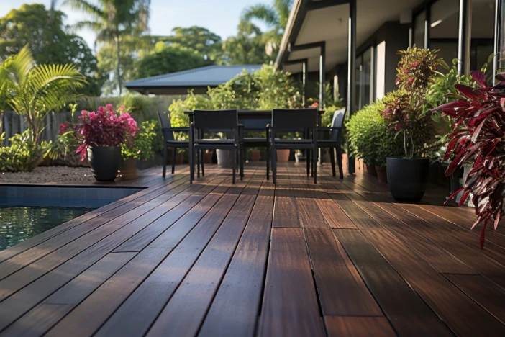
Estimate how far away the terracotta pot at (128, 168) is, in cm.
626.2
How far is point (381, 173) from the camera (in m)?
5.621
